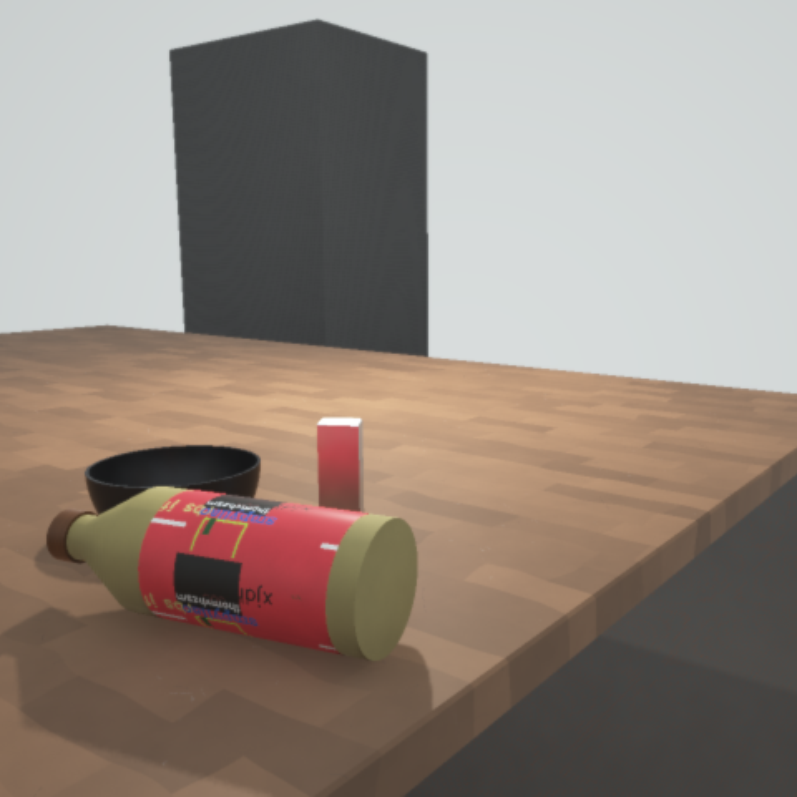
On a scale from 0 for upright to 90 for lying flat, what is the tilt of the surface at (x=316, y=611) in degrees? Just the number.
2

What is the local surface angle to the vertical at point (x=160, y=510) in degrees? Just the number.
61

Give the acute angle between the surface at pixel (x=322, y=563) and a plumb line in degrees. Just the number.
36

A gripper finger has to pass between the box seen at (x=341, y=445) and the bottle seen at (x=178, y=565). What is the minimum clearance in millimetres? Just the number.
93

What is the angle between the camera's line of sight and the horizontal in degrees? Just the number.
10

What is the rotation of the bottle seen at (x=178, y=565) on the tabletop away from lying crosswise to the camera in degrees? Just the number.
26

